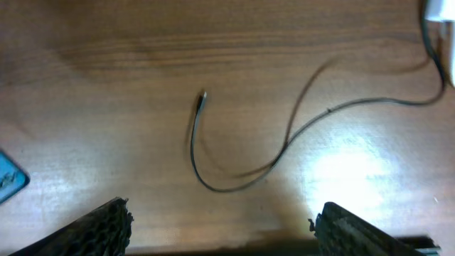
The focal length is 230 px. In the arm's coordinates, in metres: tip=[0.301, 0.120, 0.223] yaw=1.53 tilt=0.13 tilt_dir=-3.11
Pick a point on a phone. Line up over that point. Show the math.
Phone: at (15, 180)
Spot straight below the gripper: (227, 102)
Offset right in the image ≈ -0.337 m
Offset up in the image ≈ -0.130 m
Image right, in the arm's axes = (cos(yaw), sin(yaw)) = (cos(1.53), sin(1.53)) = (0.041, 0.999)
Image up, in the arm's axes = (-sin(yaw), cos(yaw)) = (-0.999, 0.041)
Move = offset right * image right + offset up * image up = -0.337 * (0.041, 0.999) + (-0.130) * (-0.999, 0.041) = (0.116, -0.342) m
Goal = tip + move = (0.301, 0.120) + (0.116, -0.342) = (0.417, -0.222) m
Distance to move = sqrt(0.116^2 + (-0.342)^2) = 0.361 m
Already lined up (within 0.02 m)? 0.361 >= 0.02, so no
